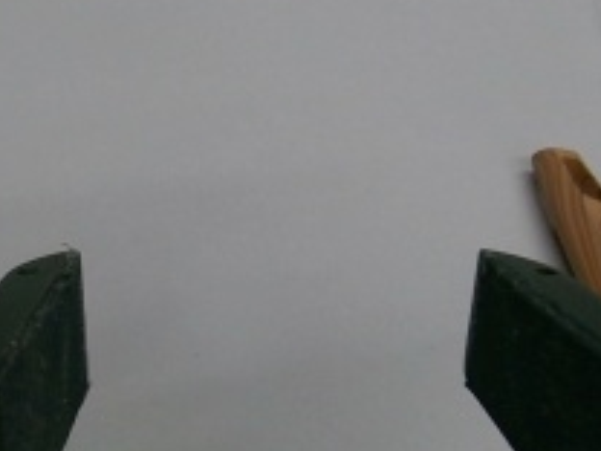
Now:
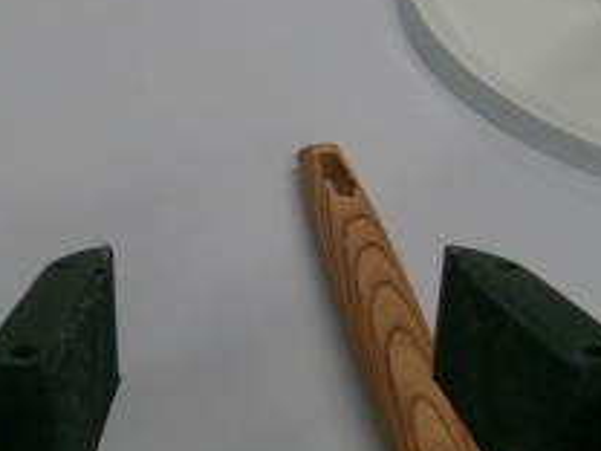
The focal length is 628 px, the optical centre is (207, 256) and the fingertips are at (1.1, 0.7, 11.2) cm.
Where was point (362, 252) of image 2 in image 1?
out of view
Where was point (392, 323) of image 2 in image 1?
out of view
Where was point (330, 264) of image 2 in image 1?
[587, 265]
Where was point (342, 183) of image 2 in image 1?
[590, 189]
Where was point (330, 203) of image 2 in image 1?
[585, 206]
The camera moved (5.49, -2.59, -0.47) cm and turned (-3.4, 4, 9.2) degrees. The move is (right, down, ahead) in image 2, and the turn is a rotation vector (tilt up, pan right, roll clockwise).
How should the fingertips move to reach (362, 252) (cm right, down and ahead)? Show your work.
Same point in image 1: out of view, so can't triangulate
Estimated depth ≈ 17.7 cm
Right of the camera = (x − centre x) × depth ÷ focal length = (362 − 207) × 17.7 ÷ 628 = 4.4 cm
Down from the camera = (y − centre y) × depth ÷ focal length = (252 − 256) × 17.7 ÷ 628 = -0.1 cm
Offset = (right, down, depth) − fingertips = (4.4, -0.1, 17.7) − (1.1, 0.7, 11.2) = (3.3, -0.8, 6.5) cm
Between the fingers? no
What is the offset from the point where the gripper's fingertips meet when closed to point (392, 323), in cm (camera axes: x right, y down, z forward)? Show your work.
Same point in image 1: out of view, so can't triangulate
Estimated depth ≈ 16.4 cm
Right of the camera = (x − centre x) × depth ÷ focal length = (392 − 207) × 16.4 ÷ 628 = 4.8 cm
Down from the camera = (y − centre y) × depth ÷ focal length = (323 − 256) × 16.4 ÷ 628 = 1.7 cm
Offset = (right, down, depth) − fingertips = (4.8, 1.7, 16.4) − (1.1, 0.7, 11.2) = (3.7, 1.0, 5.2) cm
Between the fingers? no
